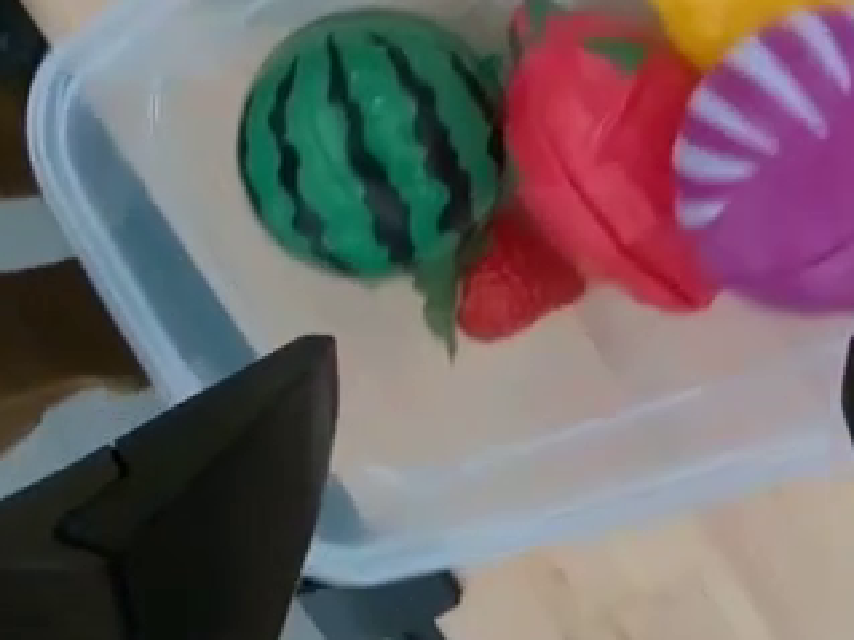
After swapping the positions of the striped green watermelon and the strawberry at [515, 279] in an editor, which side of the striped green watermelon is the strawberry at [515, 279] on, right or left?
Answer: left
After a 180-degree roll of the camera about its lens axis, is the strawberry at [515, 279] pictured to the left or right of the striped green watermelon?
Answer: left
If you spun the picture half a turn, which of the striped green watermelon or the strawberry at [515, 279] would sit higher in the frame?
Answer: the strawberry
